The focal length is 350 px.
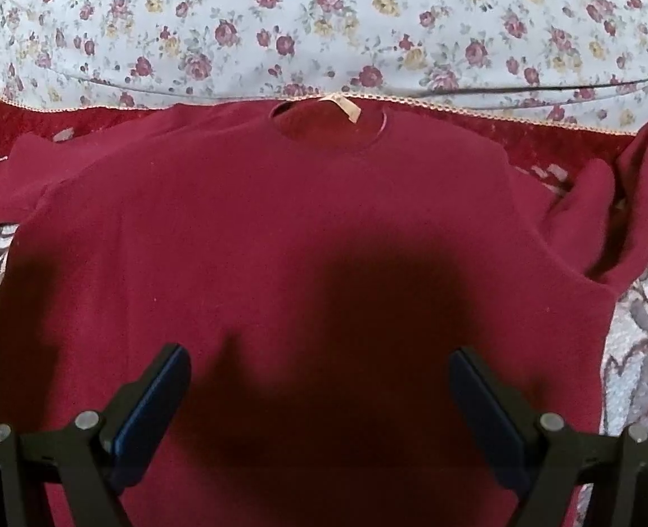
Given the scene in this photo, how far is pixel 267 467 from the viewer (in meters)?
0.121

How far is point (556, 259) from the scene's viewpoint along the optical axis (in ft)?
0.506

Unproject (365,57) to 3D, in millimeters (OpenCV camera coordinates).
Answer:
(42, -202, 294)

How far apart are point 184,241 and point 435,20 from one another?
30.7 centimetres

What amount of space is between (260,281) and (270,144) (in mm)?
111

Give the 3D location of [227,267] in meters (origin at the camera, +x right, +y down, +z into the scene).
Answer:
(-0.050, 0.002, 0.173)

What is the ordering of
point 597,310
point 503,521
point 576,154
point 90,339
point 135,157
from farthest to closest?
point 576,154
point 135,157
point 90,339
point 597,310
point 503,521

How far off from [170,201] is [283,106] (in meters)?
0.157

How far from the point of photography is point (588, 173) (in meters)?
0.190

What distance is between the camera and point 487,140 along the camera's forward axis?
0.801 feet

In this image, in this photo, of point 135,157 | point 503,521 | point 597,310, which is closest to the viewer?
point 503,521

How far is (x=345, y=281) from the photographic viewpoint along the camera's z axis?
16.8 centimetres

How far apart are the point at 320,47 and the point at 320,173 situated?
0.577ft

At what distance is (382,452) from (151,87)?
0.412m

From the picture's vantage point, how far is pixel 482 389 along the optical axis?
0.086m

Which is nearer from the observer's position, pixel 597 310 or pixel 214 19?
pixel 597 310

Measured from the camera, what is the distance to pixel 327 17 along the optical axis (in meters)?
0.276

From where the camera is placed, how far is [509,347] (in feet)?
0.463

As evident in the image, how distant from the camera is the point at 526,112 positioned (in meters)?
0.303

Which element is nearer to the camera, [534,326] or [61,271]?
[534,326]

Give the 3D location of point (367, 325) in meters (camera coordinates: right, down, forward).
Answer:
(0.020, 0.028, 0.155)

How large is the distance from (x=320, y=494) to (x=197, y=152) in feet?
0.715
